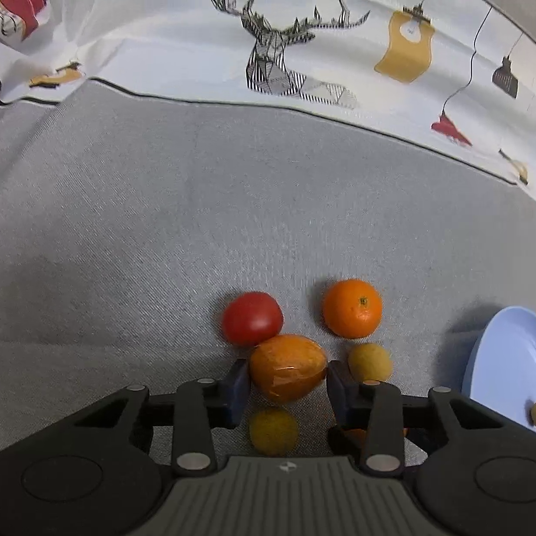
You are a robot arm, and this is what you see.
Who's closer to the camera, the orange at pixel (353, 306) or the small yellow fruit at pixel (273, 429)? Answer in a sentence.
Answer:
Comparing the orange at pixel (353, 306) with the small yellow fruit at pixel (273, 429), the nearer to the camera is the small yellow fruit.
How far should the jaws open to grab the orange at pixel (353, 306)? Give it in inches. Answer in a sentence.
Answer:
To fit around the orange at pixel (353, 306), the fingers should spread 1.5 inches.
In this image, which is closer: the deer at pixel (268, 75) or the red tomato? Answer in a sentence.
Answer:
Looking at the deer at pixel (268, 75) and the red tomato, what sits nearer the lens is the red tomato.
